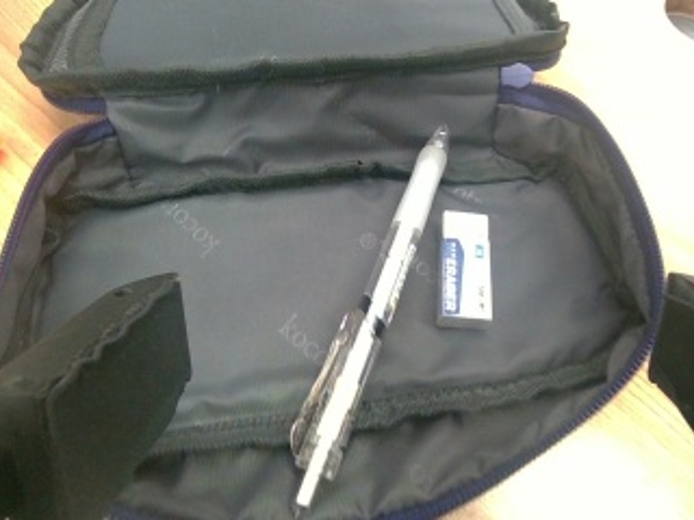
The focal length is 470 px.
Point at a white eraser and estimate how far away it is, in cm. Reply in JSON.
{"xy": [465, 269], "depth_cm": 16.6}
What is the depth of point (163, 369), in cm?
7.3
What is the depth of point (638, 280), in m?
0.16
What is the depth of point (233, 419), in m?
0.15
